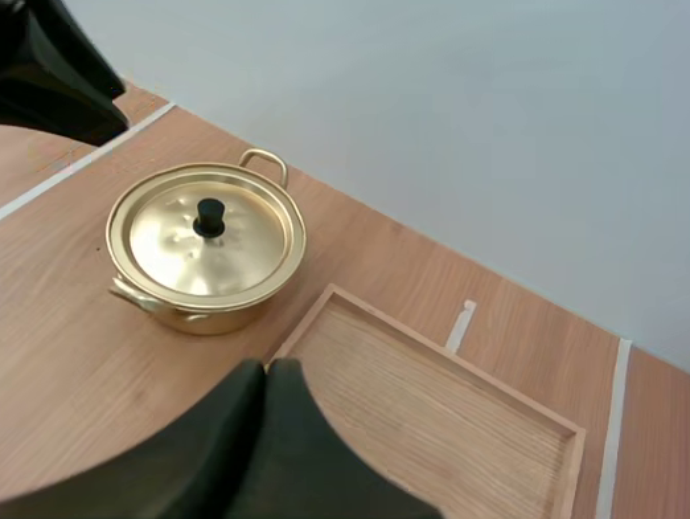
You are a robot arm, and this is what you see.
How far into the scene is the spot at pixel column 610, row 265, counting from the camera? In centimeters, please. 51cm
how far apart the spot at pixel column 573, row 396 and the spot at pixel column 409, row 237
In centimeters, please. 23cm
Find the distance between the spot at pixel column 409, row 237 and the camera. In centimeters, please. 59cm
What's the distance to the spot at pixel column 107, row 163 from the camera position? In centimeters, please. 57cm
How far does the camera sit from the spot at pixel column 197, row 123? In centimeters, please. 65cm
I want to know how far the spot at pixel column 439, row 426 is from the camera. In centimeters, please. 44cm
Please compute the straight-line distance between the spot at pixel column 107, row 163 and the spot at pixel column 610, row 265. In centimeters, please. 55cm
